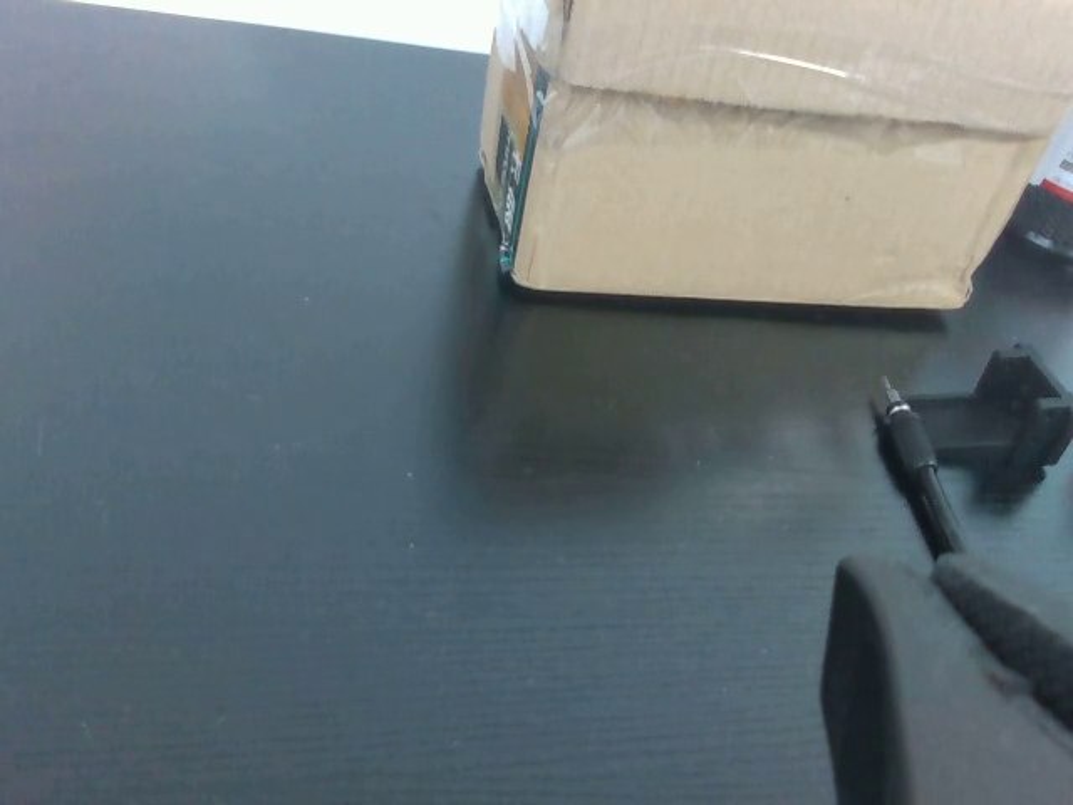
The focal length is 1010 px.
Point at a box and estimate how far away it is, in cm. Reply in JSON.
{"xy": [822, 151], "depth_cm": 37.6}
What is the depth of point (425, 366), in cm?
35.8
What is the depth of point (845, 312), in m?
0.437
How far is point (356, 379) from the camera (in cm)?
34.5
